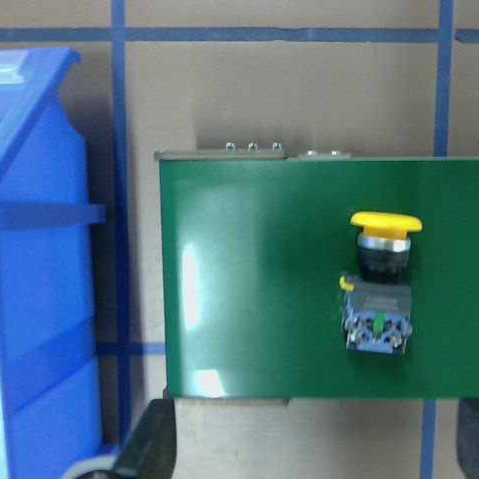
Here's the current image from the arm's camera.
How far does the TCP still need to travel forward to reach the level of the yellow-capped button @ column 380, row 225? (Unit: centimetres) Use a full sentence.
Counting only the direction the gripper points, the yellow-capped button @ column 380, row 225 is ahead of the jaw tips by 12.6 centimetres.
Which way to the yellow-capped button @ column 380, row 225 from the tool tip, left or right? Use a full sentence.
Horizontally, the yellow-capped button @ column 380, row 225 is offset from the gripper to the right.
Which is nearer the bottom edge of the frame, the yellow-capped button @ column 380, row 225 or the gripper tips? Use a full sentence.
The gripper tips are nearer the bottom of the frame than the yellow-capped button @ column 380, row 225.
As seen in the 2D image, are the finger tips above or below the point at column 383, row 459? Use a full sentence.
In the 2D image, the finger tips are above the point at column 383, row 459.
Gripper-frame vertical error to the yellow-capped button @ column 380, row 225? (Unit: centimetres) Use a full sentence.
In the wrist camera image, the vertical offset of the yellow-capped button @ column 380, row 225 from the gripper's pointing line is 5.3 centimetres up.
